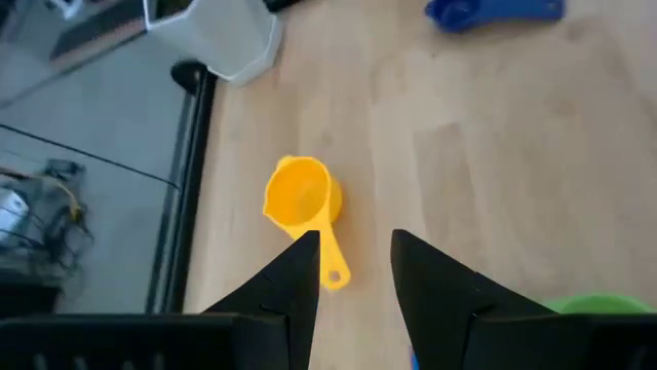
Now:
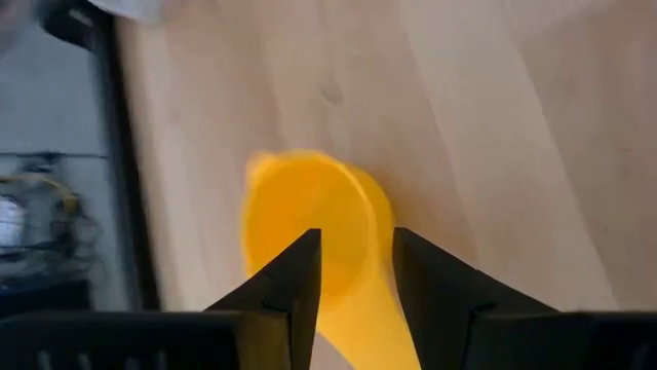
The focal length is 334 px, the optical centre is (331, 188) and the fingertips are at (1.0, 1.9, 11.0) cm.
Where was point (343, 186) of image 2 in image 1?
[321, 181]
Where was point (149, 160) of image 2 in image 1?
[212, 165]
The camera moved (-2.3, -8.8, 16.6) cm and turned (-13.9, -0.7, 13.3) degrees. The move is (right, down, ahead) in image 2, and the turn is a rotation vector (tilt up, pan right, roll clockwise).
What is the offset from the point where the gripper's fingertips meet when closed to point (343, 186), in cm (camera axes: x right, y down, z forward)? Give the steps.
In image 1: (321, 181)
Lens distortion: small
Without the rotation = (321, 181) rotated by (13.9, 0.7, -13.3) degrees = (314, 101)
Parallax in y = 101 - 186 = -85 px
Pixels from centre = 101 - 188 = -87 px
Depth = (focal length · move down - pixels from centre · move ahead) / parallax = (334 · (-8.8) - (-87) · 16.6) / (-85) = (-2939.2 - (-1444.2)) / (-85) = -1495 / (-85) = 17.6 cm
Right of the camera = (x - centre x) · depth / focal length = (343 - 331) · 17.6 / 334 = 0.6 cm
Down from the camera = (y - centre y) · depth / focal length = (186 - 188) · 17.6 / 334 = -0.1 cm
Offset = (right, down, depth) - fingertips = (0.6, -0.1, 17.6) - (1.0, 1.9, 11.0) = (-0.4, -2.0, 6.6) cm
Between the fingers? no
